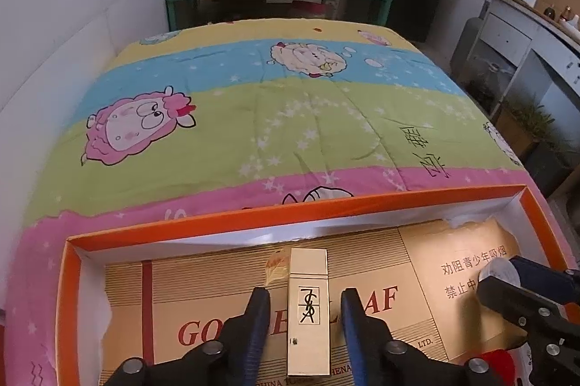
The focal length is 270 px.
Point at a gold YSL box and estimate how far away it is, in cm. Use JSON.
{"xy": [308, 292], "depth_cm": 11.4}
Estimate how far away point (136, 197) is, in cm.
15.5
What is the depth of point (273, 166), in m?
0.178
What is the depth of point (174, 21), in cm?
64.5
